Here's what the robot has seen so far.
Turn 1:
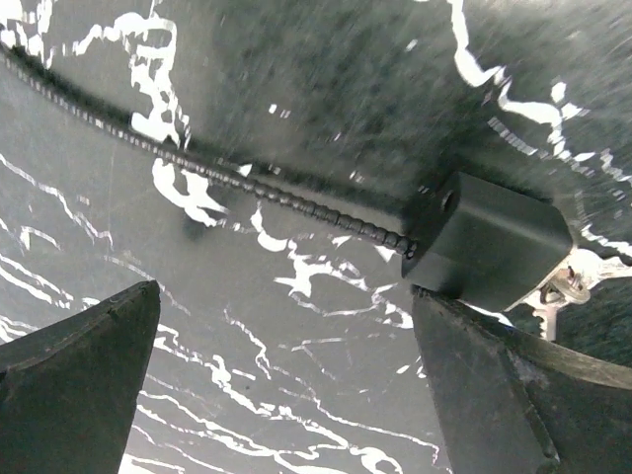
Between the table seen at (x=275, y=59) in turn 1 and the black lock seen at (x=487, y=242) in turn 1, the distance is 7.2 centimetres.
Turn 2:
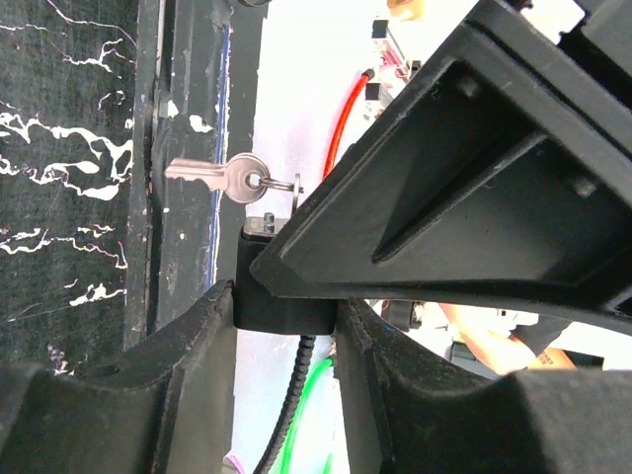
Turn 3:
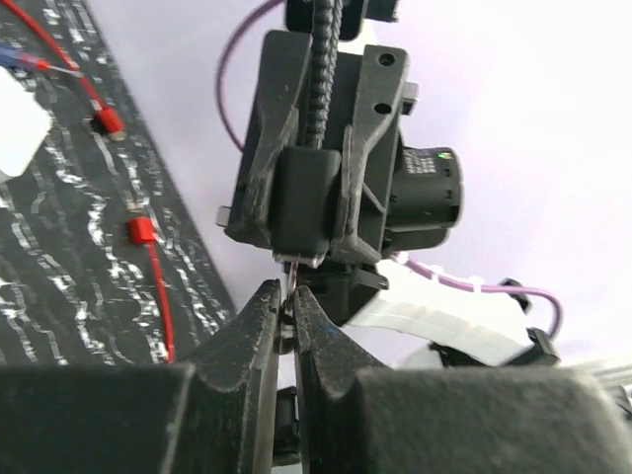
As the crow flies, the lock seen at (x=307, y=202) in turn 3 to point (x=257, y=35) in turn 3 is 62.8 centimetres.
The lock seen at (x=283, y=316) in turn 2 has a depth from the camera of 12.7 centimetres.
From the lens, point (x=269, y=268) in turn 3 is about 80.5 centimetres away.
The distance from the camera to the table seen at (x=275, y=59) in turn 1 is 10.8 centimetres.
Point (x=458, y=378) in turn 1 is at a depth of 11.2 centimetres.
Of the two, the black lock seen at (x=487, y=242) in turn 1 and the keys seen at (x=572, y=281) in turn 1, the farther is the keys.
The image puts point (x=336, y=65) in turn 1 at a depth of 10.7 centimetres.
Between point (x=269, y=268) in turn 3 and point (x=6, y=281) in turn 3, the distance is 48.4 centimetres.
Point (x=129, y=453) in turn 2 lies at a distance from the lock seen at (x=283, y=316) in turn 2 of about 7.5 centimetres.
